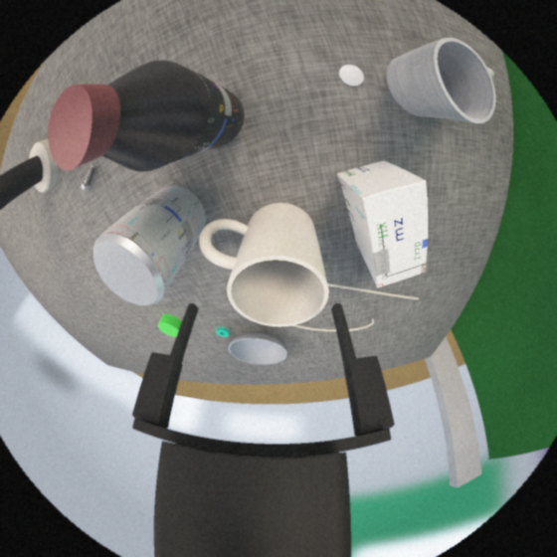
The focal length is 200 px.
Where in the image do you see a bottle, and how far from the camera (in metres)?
(146, 122), 0.046 metres

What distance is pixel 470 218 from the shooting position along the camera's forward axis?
176 mm

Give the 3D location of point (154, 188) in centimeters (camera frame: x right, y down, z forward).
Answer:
(-14.1, -10.2, 17.9)

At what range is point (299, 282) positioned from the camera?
0.204 m

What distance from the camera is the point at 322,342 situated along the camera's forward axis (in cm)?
37.6

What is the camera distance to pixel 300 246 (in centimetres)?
13.9

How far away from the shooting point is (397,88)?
91mm

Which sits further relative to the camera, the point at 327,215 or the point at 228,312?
the point at 228,312

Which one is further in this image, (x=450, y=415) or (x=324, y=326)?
(x=450, y=415)

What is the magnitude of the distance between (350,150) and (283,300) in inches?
6.36

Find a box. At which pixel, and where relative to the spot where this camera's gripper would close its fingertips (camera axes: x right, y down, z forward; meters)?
(388, 219), offset (0.088, -0.061, -0.004)

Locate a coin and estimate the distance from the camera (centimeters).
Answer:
(351, 75), 9.9 centimeters

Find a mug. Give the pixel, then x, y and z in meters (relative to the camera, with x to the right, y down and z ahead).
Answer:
(273, 279), at (-0.006, 0.002, 0.216)

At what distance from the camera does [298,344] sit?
38.2cm

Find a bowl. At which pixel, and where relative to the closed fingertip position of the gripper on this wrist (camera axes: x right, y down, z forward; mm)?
[258,349], offset (-32, 128, 266)

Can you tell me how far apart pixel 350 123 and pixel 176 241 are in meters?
0.186

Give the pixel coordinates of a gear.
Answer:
(223,331)

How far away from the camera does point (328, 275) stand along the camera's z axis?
0.257 meters

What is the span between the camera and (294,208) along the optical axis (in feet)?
0.625

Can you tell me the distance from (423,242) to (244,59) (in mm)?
222

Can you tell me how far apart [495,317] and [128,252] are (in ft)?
2.253

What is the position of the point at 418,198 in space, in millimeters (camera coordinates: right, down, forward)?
(99, -56, 108)

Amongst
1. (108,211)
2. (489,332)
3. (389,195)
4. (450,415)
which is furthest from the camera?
(450,415)
